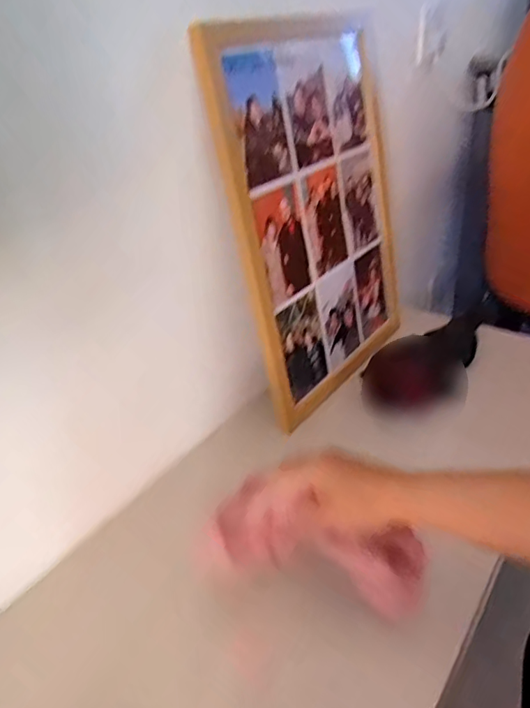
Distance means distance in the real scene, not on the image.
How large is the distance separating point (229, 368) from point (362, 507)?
9.54 inches

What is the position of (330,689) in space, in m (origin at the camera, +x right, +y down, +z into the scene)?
(0.061, 0.308, 0.488)

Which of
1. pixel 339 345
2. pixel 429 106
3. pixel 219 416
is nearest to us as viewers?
pixel 219 416

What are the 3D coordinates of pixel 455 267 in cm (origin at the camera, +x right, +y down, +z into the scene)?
(46.1, -21.1, 128.7)

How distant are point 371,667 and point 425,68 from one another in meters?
0.90

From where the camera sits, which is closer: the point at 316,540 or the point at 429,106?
the point at 316,540

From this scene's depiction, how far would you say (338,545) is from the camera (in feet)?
1.42

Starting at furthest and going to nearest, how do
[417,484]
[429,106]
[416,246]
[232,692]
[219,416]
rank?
[416,246]
[429,106]
[219,416]
[232,692]
[417,484]

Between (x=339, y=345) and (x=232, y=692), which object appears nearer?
(x=232, y=692)

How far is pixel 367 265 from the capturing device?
31.51 inches

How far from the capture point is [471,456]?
809mm

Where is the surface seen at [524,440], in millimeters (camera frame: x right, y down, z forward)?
(401, 135, 822)

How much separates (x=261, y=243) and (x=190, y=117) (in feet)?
0.49

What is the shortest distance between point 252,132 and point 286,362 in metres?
0.27

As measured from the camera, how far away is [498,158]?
3.577 feet

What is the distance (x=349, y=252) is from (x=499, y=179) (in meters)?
0.60

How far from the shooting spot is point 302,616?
51.9cm

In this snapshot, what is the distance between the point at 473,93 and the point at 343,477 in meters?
0.92

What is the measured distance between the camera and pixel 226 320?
598 mm

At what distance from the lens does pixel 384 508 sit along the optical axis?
1.385 feet

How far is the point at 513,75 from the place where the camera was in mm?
861

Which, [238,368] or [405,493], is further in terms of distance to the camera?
[238,368]

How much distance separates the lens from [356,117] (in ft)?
2.43
